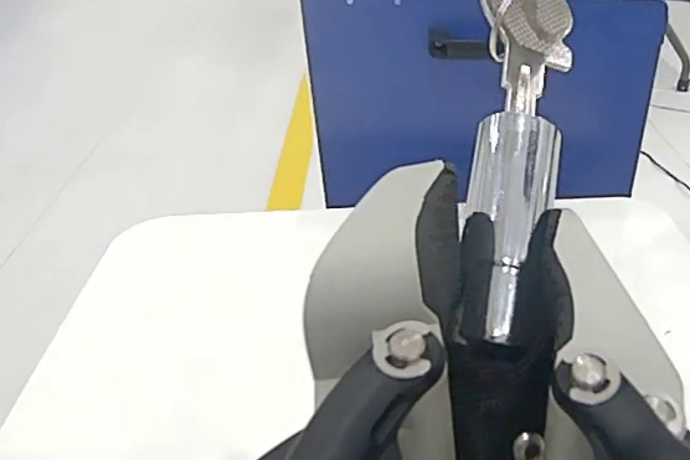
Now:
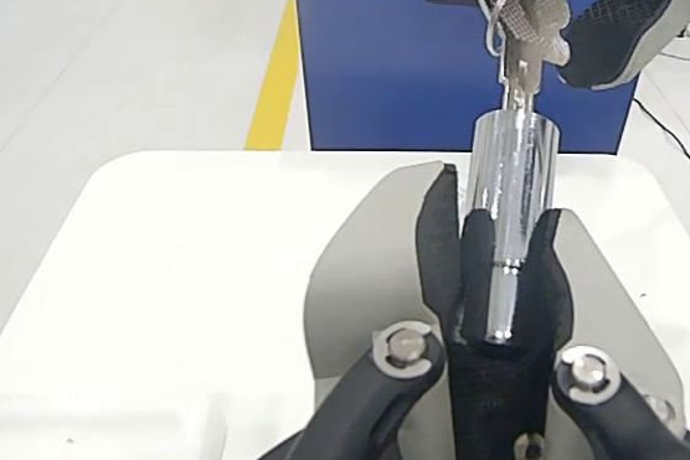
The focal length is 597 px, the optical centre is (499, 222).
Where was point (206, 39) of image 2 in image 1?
[224, 120]
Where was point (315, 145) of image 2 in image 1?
[331, 202]
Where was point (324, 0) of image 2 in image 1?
[335, 63]
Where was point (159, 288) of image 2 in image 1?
[177, 347]
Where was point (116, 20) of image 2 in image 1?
[138, 107]
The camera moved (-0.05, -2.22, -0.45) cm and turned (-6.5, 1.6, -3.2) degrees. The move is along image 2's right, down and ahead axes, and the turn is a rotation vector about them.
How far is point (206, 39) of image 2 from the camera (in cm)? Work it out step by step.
In image 1: (224, 120)
Lens distortion: small
Without the rotation = (224, 120) rotated by (6.5, -1.6, 3.2) degrees = (204, 30)
Shift in y = 30 - 39 = -9 px, too small to triangulate
Depth by eye ≈ 204.1 cm
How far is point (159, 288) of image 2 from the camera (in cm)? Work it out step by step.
In image 1: (177, 347)
Lens distortion: small
Without the rotation = (177, 347) rotated by (6.5, -1.6, 3.2) degrees = (156, 261)
Shift in y = 261 - 288 = -27 px
Pixels from centre = 261 - 222 = 39 px
Depth = (focal length * move down - pixels from centre * move ahead) / shift = (597 * (-2.22) - 39 * (-0.45)) / (-27) = (-1325.34 - (-17.55)) / (-27) = -1307.79 / (-27) = 48.4 cm
